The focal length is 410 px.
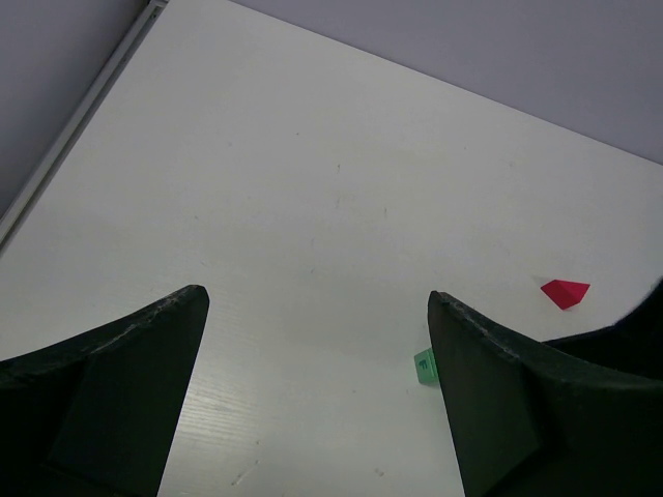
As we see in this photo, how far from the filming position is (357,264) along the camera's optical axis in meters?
0.481

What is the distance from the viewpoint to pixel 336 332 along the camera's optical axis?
1.424ft

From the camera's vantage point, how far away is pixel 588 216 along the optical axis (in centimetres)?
64.4

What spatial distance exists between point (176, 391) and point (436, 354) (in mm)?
84

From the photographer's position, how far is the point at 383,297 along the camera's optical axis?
471mm

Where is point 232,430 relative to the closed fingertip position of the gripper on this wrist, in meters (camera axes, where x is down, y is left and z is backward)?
(0.143, 0.083, -0.215)

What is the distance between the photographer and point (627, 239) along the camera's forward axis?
0.646 m

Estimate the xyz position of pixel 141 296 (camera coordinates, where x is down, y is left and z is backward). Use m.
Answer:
(0.043, 0.185, -0.394)

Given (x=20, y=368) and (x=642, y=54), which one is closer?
(x=20, y=368)

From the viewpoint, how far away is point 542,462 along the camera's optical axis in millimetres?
69

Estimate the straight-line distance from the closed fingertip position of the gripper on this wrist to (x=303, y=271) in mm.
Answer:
307

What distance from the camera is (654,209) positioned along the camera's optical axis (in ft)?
2.315

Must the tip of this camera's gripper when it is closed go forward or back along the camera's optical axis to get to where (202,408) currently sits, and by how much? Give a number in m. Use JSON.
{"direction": "forward", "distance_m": 0.216}

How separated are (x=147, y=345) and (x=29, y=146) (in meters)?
0.458

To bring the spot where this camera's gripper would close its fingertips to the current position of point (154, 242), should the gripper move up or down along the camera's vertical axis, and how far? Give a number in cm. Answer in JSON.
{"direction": "up", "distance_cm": 2.7}

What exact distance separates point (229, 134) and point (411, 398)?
38.1 centimetres

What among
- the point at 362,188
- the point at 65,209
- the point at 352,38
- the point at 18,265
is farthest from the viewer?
the point at 352,38

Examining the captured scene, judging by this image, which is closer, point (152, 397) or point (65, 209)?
point (152, 397)

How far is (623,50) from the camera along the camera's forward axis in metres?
0.610

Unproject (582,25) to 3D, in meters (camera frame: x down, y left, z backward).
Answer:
(-0.333, -0.368, -0.589)

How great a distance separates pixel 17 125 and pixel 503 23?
0.652 metres

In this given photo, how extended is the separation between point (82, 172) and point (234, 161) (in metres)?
0.165

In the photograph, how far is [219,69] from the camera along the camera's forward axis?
56.0cm

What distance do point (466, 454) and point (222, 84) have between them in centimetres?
55.7

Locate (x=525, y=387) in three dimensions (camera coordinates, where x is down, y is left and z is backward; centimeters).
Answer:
(2.5, -3.6, -7.4)

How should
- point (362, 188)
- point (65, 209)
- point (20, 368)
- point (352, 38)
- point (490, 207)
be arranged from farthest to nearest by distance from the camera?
point (352, 38) > point (490, 207) > point (362, 188) > point (65, 209) > point (20, 368)

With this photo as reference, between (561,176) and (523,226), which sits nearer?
(523,226)
